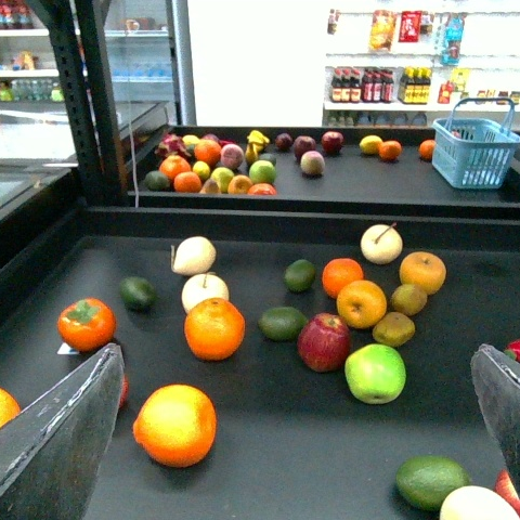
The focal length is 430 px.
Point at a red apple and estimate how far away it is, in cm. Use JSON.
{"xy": [324, 341], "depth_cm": 64.5}
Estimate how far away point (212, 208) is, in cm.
113.5
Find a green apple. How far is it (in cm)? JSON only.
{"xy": [375, 374], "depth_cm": 58.6}
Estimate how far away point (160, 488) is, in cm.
51.4
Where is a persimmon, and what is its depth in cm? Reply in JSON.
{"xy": [87, 323], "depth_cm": 68.1}
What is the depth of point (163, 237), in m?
1.062
